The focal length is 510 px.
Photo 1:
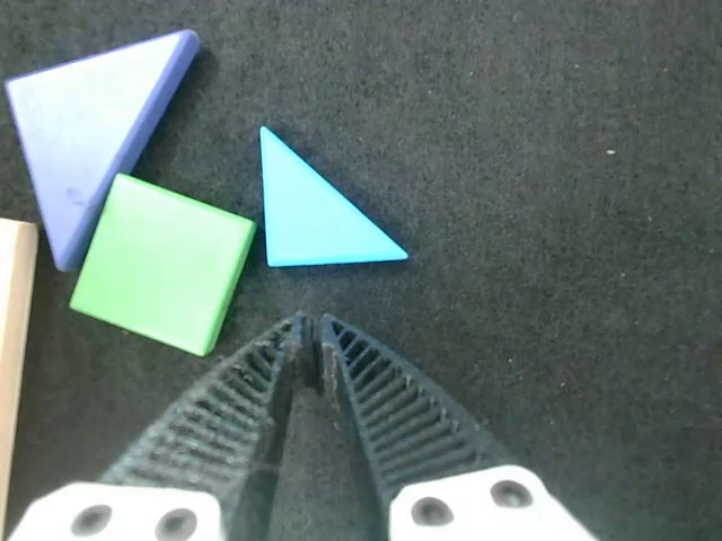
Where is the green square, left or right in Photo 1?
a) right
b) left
b

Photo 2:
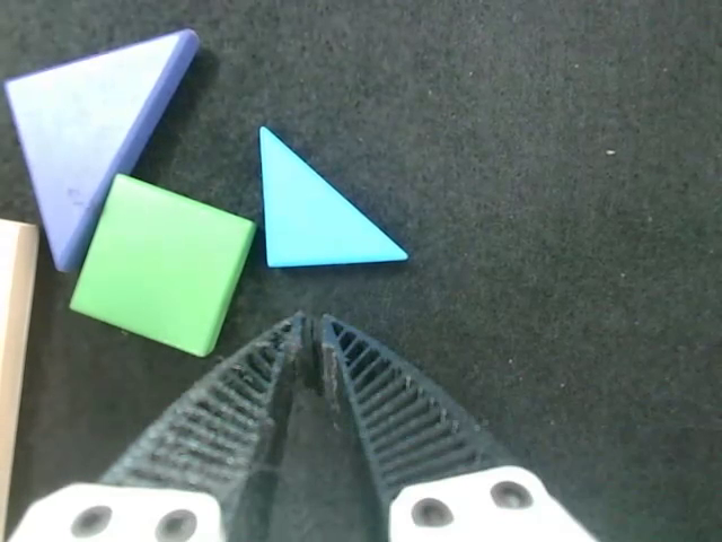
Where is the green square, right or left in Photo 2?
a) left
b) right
a

